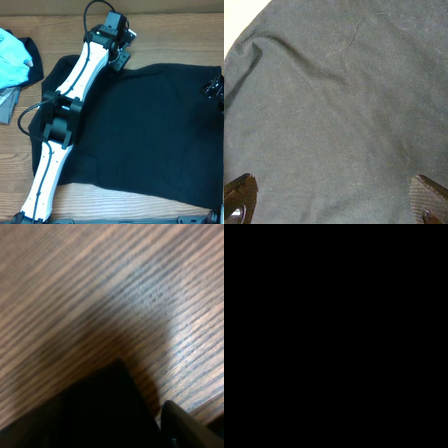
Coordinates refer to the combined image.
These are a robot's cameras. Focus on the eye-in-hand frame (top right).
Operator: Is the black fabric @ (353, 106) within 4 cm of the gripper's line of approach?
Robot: yes
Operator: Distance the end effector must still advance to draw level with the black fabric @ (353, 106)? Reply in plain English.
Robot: 11.7 cm or so.
